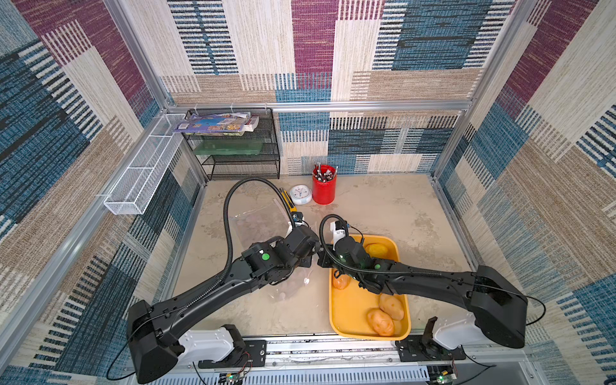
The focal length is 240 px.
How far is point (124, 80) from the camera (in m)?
0.755
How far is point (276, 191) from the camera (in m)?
0.622
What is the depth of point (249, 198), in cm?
115.8
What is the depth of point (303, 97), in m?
0.946
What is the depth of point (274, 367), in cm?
72.9
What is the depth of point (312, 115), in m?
1.012
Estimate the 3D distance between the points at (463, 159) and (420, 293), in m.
0.768
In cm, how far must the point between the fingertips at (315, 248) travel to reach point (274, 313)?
26.4
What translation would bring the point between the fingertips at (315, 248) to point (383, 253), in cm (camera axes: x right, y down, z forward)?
25.7, 3.7, 9.1
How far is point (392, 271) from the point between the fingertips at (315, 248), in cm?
29.6
